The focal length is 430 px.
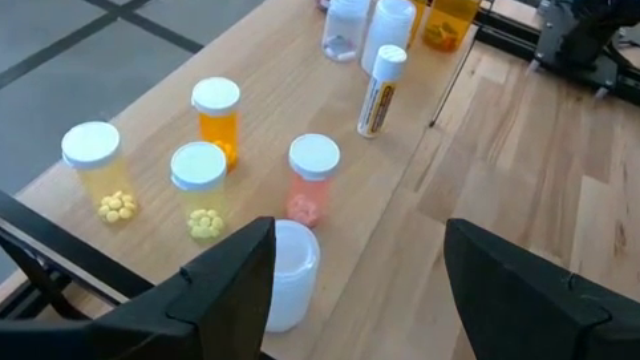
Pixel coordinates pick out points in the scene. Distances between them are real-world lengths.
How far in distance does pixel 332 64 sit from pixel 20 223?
25.2 cm

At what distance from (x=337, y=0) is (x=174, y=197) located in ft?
0.652

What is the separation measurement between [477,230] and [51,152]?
1.693m

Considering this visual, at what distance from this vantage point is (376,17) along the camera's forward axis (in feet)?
1.093

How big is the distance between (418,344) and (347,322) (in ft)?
0.215

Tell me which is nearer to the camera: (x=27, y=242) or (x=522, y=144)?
(x=27, y=242)

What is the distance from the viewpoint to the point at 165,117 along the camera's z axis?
0.309m

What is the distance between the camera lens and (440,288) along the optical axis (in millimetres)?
416

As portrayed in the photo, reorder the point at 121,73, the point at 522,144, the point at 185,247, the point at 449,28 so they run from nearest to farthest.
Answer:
the point at 185,247 < the point at 449,28 < the point at 522,144 < the point at 121,73

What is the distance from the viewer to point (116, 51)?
6.073 feet

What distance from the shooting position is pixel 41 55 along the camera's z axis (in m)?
1.778

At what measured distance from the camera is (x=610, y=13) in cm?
57.4

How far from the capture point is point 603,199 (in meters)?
0.512

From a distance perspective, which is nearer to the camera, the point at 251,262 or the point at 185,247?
the point at 251,262

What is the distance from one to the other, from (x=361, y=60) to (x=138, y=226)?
22.9cm

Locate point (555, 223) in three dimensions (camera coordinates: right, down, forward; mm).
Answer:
(268, 50, 482)

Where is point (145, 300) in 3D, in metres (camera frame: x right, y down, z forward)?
(-0.026, 0.018, 0.065)

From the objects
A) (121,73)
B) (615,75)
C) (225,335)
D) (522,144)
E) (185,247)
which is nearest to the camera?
(225,335)

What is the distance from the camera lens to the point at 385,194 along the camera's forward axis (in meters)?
0.291

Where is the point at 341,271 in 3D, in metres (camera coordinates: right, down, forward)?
(0.013, 0.053, 0.253)

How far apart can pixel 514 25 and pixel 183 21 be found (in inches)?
68.30

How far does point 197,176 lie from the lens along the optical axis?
0.207 m

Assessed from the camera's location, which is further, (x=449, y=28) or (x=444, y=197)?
(x=444, y=197)
